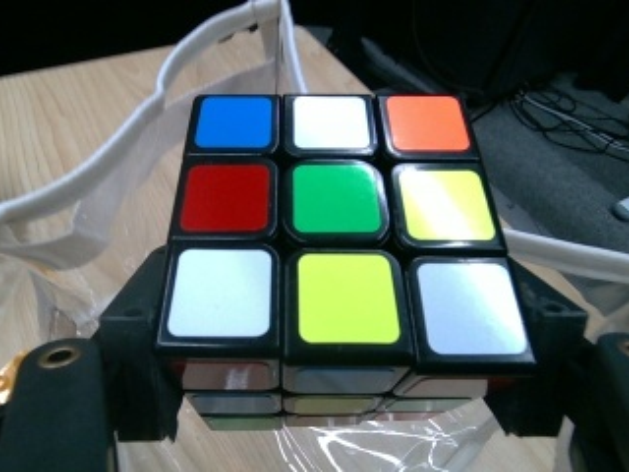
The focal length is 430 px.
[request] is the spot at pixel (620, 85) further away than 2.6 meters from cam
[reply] no
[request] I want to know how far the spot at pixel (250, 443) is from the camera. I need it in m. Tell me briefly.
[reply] The depth is 0.28 meters.
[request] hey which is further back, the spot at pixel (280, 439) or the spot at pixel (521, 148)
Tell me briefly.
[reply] The spot at pixel (521, 148), it's more distant.
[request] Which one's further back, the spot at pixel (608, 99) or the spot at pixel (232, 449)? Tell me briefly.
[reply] the spot at pixel (608, 99)
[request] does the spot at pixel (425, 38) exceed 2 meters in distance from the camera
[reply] no
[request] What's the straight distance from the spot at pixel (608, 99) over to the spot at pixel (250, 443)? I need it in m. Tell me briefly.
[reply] roughly 2.09 meters
